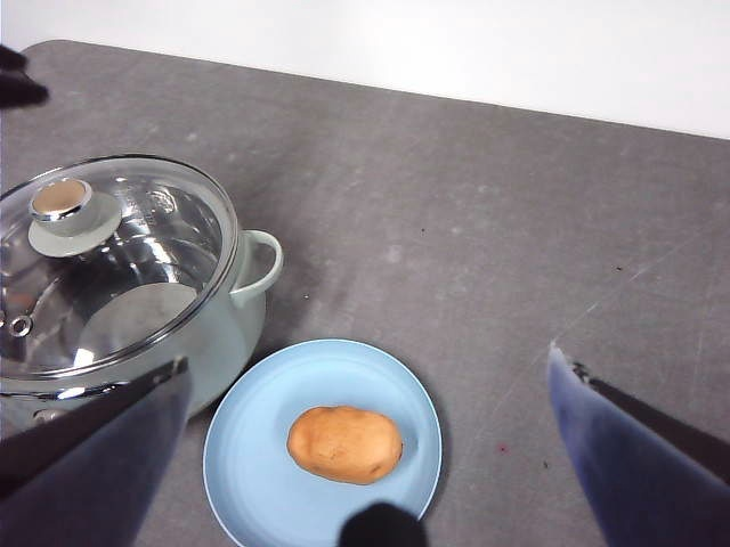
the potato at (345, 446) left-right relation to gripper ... left
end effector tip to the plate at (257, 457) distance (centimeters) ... 35.9
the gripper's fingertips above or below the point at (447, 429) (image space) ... above
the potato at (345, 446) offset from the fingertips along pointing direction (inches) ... 8.3
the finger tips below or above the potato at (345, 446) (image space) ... above
